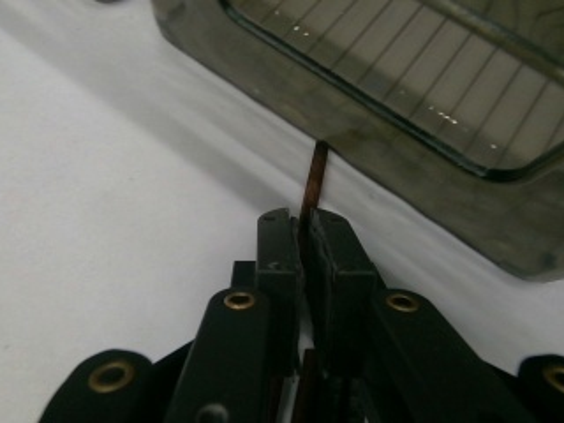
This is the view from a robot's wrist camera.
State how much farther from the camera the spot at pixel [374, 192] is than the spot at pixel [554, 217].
35 millimetres.
